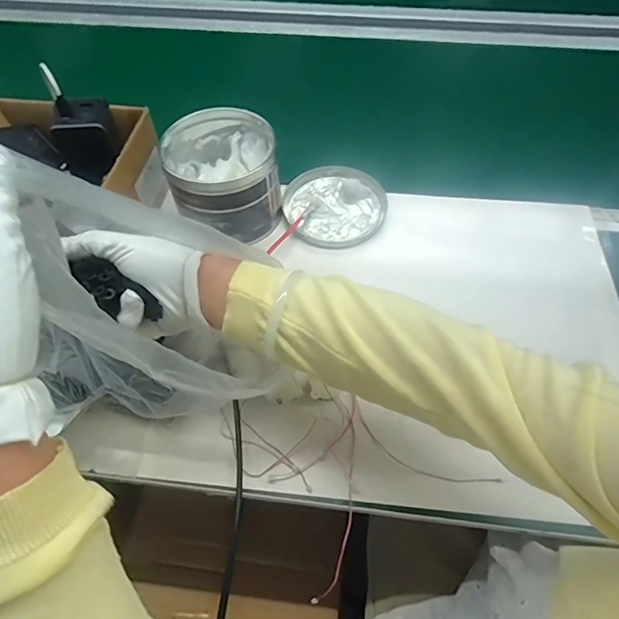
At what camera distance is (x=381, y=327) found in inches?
11.40

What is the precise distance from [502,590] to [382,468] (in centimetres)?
12.9

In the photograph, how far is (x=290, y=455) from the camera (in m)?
0.407

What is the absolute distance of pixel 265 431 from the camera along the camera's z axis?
1.382ft

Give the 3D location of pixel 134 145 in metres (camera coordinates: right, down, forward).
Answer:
(-0.194, -0.181, 0.498)

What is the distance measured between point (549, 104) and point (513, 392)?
99.4cm

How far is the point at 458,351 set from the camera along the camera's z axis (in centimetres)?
27.3

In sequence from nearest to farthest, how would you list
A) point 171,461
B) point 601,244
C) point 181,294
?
point 181,294
point 171,461
point 601,244

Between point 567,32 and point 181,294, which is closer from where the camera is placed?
point 181,294

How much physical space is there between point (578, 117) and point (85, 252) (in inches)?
43.74

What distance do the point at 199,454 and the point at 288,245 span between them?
260 millimetres

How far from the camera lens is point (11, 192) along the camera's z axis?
0.213m

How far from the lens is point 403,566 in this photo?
0.492 m

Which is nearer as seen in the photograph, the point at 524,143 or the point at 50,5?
the point at 50,5

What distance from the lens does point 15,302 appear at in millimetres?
197

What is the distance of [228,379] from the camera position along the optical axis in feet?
1.105

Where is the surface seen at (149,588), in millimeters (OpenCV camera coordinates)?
(-197, 344, 555)

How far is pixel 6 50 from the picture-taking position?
4.109ft

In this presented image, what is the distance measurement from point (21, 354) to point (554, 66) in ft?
3.396

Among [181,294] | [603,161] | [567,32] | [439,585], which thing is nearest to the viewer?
[181,294]

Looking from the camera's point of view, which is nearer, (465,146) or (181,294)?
(181,294)

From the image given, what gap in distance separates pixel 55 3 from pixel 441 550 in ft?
3.729

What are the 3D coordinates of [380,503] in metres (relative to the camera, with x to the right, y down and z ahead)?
(0.060, 0.165, 0.384)
